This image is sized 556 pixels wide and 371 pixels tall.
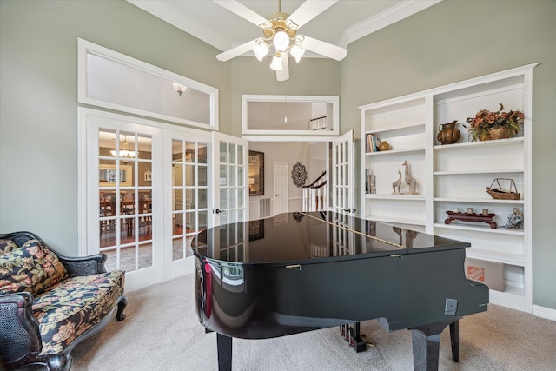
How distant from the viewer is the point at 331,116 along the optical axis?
418cm

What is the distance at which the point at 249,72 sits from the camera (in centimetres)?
399

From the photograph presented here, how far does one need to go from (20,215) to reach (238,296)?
2326mm

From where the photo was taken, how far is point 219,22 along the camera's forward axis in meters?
3.41

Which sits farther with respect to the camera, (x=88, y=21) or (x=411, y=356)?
(x=88, y=21)

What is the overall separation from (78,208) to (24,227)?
1.34 feet

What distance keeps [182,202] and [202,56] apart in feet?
7.15

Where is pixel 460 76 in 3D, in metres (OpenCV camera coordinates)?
(2.06, -1.23, 2.73)

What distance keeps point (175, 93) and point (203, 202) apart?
5.19ft

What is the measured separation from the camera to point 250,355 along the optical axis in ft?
5.90

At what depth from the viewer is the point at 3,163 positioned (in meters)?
2.10

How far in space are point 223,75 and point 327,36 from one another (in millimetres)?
1724

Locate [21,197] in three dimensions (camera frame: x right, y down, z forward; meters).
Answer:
(-2.31, 0.11, 2.17)

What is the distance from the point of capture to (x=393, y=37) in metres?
3.27

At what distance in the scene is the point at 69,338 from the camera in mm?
1520

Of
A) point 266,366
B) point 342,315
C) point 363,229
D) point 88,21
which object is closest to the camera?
point 342,315

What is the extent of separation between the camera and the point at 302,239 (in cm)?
176

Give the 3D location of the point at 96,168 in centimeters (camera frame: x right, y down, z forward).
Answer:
(-195, -19, 259)

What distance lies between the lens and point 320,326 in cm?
127

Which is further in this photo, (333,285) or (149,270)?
(149,270)

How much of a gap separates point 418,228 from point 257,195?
438 cm

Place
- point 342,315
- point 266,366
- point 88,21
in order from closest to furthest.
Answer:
point 342,315, point 266,366, point 88,21
